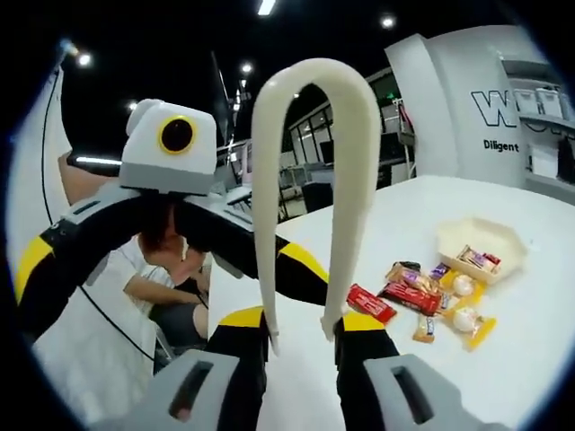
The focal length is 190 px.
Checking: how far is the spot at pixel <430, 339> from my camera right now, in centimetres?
Roughly 14.5 centimetres.
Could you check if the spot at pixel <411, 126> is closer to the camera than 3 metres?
Yes.
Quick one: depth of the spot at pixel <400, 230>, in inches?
Roughly 16.5 inches.
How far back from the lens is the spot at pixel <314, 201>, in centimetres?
Roughly 283.5 centimetres.
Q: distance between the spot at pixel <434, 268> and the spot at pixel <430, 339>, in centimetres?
Roughly 14.9 centimetres.
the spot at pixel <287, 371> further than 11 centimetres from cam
Yes.
